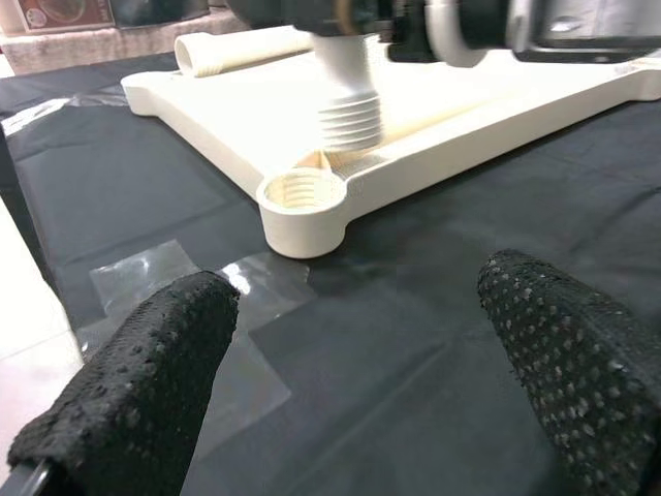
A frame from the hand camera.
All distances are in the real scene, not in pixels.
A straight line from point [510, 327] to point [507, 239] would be 22.5 centimetres long.
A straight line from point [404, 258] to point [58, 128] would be 44.7 centimetres long.
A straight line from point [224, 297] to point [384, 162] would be 21.5 centimetres long.
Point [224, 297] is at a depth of 9.4 centimetres.
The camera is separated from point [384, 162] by 28.9 centimetres.
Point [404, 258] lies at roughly 28.2 centimetres from the camera.
